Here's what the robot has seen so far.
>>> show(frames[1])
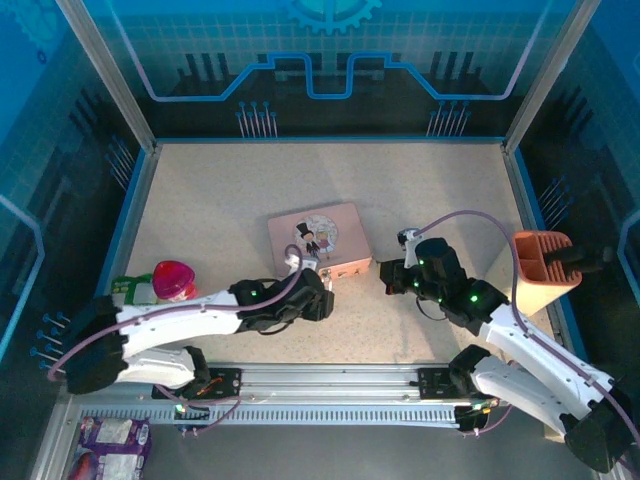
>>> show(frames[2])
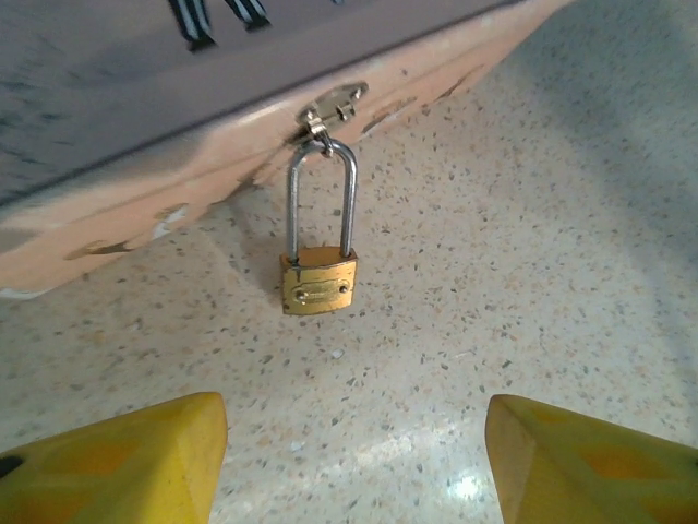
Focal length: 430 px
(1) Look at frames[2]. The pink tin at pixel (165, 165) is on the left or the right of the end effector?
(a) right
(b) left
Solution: b
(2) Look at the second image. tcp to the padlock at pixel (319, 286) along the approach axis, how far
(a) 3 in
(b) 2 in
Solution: a
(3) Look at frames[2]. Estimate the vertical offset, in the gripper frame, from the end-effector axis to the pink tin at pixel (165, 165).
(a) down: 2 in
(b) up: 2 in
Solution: b
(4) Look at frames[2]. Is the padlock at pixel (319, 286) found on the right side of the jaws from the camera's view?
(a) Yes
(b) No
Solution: b
